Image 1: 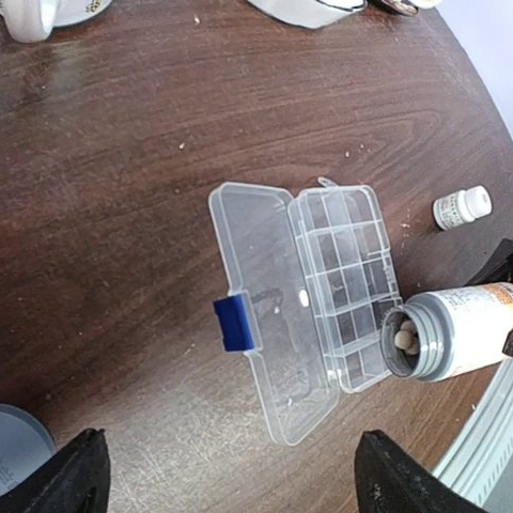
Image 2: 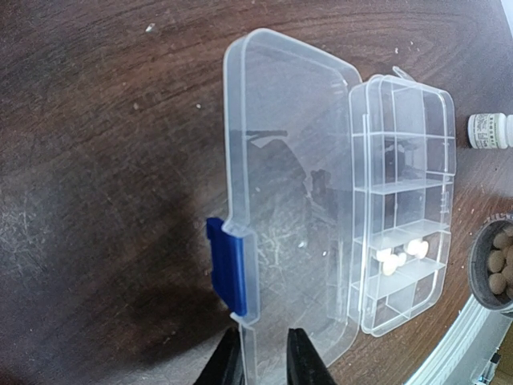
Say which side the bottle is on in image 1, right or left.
right
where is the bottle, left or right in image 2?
right
